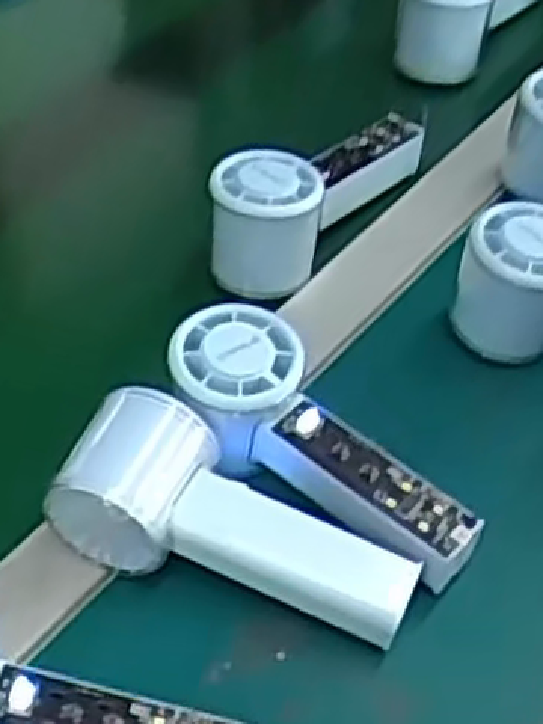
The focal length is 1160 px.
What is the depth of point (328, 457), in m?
0.47
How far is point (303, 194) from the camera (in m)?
0.61
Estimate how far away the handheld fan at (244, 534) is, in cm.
48.2
